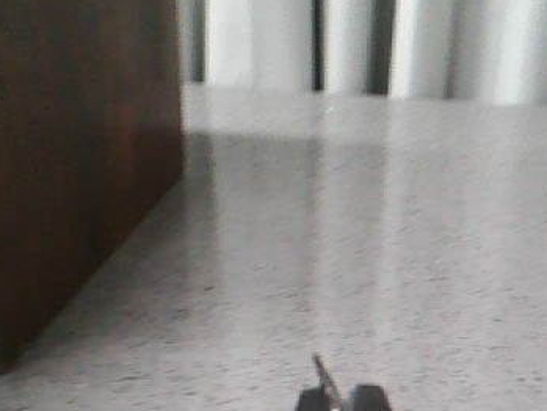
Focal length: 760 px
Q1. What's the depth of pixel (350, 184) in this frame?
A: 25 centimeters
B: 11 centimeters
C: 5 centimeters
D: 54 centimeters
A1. D: 54 centimeters

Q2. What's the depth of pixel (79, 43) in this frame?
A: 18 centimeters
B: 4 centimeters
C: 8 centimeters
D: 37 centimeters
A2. D: 37 centimeters

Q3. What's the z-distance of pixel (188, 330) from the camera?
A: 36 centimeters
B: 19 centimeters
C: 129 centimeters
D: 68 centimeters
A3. A: 36 centimeters

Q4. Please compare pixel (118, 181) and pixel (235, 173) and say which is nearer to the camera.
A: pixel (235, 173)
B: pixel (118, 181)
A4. B: pixel (118, 181)

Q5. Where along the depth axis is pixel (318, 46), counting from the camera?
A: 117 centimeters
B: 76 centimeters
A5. B: 76 centimeters

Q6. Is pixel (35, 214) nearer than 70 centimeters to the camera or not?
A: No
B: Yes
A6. B: Yes

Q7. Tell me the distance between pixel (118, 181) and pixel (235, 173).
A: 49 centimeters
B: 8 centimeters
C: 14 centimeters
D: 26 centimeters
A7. C: 14 centimeters

